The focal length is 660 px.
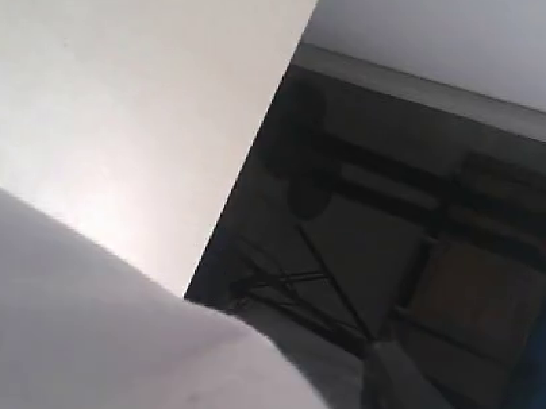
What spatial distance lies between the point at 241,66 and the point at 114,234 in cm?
14.9

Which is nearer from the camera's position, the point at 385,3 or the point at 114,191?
the point at 114,191

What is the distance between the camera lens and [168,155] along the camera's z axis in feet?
1.43

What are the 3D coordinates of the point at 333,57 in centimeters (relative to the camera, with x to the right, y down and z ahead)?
(8.7, -21.2, 95.4)

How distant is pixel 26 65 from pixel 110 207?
10.9 cm

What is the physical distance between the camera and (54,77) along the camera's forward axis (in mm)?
340

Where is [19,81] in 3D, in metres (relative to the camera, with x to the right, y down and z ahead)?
(-0.119, -0.058, 0.324)

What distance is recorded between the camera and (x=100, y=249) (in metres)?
0.40

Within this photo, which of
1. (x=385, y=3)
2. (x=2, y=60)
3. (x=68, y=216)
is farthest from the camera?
(x=385, y=3)

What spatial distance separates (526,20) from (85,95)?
1.600 ft

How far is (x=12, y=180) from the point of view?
33.9 centimetres

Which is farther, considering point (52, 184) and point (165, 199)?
point (165, 199)

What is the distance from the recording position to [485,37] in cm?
73.3

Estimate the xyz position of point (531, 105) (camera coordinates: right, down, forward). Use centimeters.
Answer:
(33.0, -12.6, 83.6)

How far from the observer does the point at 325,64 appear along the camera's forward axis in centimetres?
96.1

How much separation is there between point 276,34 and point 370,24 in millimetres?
361

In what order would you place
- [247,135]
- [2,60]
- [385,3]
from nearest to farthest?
[2,60]
[247,135]
[385,3]

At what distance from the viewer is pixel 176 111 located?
0.43 meters

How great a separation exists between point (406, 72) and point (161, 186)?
0.56 meters

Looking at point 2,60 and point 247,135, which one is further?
point 247,135

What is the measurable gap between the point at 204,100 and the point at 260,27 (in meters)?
0.07

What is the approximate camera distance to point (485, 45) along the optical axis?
2.456 feet

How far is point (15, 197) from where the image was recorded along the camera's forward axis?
0.34m
